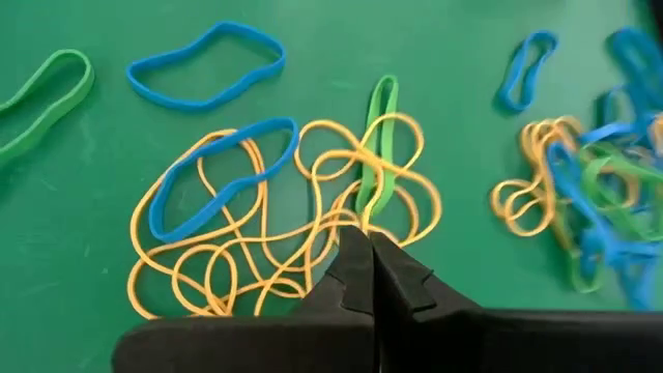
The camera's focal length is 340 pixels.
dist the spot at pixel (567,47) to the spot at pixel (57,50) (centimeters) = 32.0
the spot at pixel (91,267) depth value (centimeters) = 13.1
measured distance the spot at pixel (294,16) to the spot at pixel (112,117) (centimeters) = 10.8
